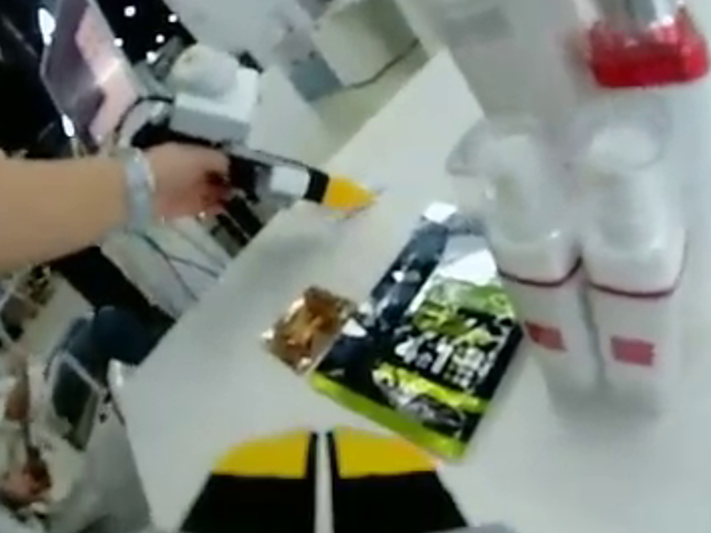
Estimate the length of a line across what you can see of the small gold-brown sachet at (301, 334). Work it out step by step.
Real span ≈ 6.3 cm
Edges: (281, 359), (335, 294)
Apparent span = √((335 - 281)² + (359 - 294)²) = 85 px
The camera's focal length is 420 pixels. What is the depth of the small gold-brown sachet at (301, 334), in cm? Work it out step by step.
Depth = focal length × real span / apparent span = 420 × 6.3 / 85 = 31.1 cm
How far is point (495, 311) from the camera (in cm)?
21.1
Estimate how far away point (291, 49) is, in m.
3.832
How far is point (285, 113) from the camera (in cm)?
212.5
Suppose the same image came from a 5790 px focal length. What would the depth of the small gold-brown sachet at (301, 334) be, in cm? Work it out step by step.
Depth = focal length × real span / apparent span = 5790 × 6.3 / 85 = 429.1 cm
